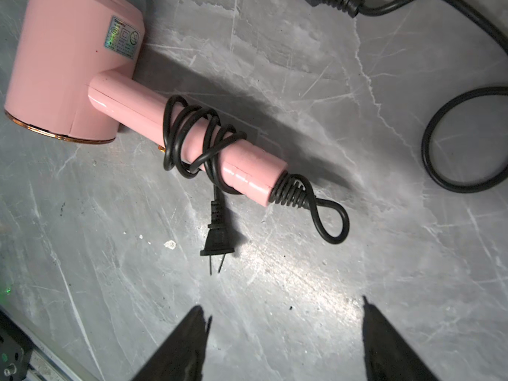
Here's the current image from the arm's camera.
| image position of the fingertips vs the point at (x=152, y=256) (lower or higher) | lower |
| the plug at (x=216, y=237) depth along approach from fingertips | 4 inches |
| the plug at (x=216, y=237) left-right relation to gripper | left |
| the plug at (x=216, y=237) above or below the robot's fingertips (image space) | above |
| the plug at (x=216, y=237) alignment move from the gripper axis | 2 inches left, then 2 inches down |
